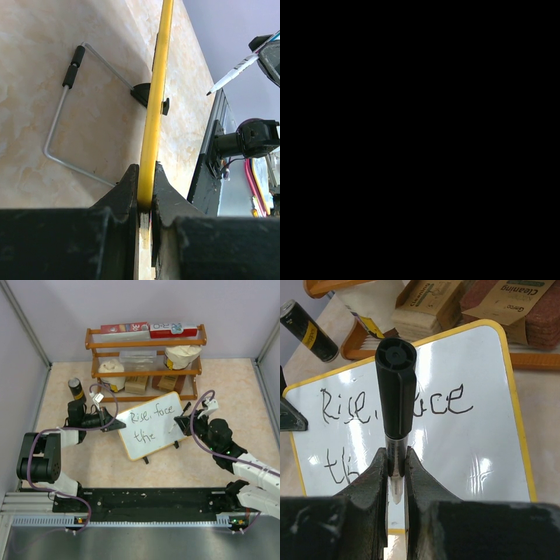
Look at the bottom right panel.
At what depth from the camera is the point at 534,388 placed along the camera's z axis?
31.7 centimetres

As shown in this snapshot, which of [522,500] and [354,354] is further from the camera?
[354,354]

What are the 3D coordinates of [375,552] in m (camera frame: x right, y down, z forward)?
(-0.015, 0.045, 0.076)

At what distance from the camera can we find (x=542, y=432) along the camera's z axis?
0.288 m

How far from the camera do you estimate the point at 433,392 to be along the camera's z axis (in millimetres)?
239

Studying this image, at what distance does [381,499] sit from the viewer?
0.294ft

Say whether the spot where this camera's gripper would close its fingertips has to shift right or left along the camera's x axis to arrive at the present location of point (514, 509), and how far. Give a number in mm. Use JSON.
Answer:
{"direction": "right", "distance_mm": 28}

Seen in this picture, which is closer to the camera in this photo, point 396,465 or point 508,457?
point 396,465

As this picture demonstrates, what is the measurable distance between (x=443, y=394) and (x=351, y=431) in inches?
4.92

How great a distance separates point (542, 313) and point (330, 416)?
284mm

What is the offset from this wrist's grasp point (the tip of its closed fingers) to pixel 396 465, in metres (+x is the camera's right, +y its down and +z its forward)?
(0.001, 0.004, -0.023)

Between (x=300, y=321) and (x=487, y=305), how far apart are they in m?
0.381

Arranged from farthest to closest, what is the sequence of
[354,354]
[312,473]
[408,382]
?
[354,354] → [312,473] → [408,382]

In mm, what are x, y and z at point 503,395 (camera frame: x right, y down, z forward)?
(76, -22, 216)

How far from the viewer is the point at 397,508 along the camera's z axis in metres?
0.273

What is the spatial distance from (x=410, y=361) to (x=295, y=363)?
2.270ft

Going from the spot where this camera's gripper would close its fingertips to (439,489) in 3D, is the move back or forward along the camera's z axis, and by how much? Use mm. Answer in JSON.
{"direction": "back", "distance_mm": 59}

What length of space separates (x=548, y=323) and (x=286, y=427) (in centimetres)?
35.5

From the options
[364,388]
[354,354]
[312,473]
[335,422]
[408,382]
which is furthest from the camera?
[354,354]

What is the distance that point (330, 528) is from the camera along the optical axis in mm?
35

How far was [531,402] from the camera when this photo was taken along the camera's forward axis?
31.0 centimetres

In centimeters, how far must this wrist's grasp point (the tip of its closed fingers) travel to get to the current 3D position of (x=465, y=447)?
10.5

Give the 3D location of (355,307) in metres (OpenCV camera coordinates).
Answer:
(-0.120, -0.209, 0.418)

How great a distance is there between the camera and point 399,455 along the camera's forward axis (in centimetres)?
11.7

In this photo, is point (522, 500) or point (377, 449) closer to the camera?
point (522, 500)

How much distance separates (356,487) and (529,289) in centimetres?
33.0

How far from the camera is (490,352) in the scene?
214 mm
